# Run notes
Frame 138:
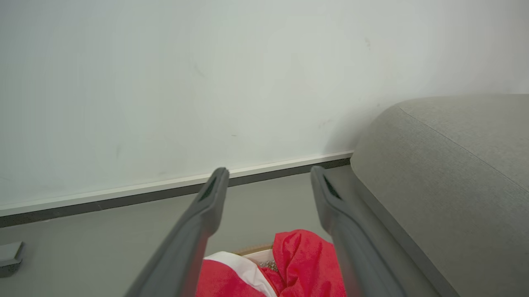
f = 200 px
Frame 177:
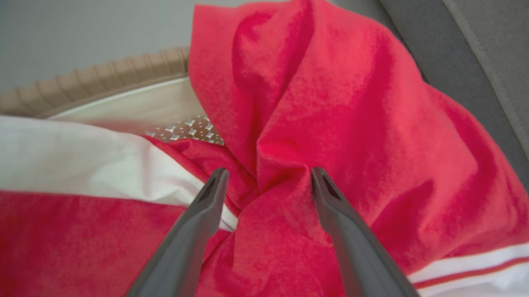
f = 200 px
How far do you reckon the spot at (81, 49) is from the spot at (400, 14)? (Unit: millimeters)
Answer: ~424mm
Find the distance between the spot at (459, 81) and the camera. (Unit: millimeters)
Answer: Around 265mm.
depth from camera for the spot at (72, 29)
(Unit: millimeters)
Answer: That's 214mm.
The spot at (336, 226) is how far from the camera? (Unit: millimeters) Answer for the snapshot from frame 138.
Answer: Maybe 76mm.
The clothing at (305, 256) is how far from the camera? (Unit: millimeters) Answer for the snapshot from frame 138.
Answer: Its depth is about 350mm.
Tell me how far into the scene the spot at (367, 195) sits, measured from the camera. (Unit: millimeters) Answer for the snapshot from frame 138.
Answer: The depth is 594mm.
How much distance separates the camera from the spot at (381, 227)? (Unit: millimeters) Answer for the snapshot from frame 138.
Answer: It's roughly 591mm from the lens.
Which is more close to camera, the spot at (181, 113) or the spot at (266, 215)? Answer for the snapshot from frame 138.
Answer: The spot at (181, 113) is closest.
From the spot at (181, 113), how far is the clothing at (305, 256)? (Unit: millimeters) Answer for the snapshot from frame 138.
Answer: Just about 408mm.
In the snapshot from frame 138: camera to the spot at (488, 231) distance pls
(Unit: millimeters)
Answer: That's 324mm.
